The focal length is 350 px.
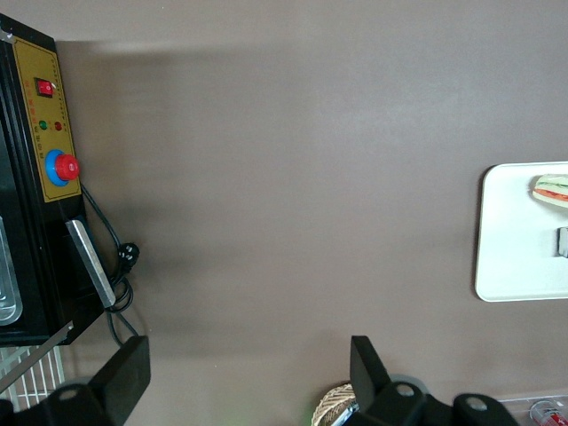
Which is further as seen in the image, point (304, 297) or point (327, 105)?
point (304, 297)

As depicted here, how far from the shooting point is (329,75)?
21.76 inches

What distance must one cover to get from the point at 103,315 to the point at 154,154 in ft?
1.030

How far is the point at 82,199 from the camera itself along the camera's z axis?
1.871 feet

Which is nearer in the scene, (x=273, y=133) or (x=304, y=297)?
(x=273, y=133)

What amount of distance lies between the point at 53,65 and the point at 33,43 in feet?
0.148

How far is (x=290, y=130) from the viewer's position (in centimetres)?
57.0

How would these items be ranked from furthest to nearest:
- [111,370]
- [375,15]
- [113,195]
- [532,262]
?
[532,262]
[113,195]
[375,15]
[111,370]

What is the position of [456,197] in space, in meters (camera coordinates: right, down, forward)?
(0.297, -0.035, 0.598)

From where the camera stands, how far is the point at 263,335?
65.0 cm

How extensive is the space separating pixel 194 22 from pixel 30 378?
67.8cm

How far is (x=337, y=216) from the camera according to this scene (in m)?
0.602

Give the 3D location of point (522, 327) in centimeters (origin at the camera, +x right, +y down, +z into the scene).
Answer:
(45.3, 21.2, 65.7)

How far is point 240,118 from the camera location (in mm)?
565

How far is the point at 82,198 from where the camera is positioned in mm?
574

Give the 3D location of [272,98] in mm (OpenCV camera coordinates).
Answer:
(-22, -195, 559)

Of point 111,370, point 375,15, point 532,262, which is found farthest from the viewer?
point 532,262

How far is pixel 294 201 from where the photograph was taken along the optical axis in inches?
23.41

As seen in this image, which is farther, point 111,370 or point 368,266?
point 368,266

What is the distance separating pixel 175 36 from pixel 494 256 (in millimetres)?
662

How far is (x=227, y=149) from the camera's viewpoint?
0.574 meters

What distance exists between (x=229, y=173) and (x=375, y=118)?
0.854 ft

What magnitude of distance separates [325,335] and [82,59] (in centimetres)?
62.7
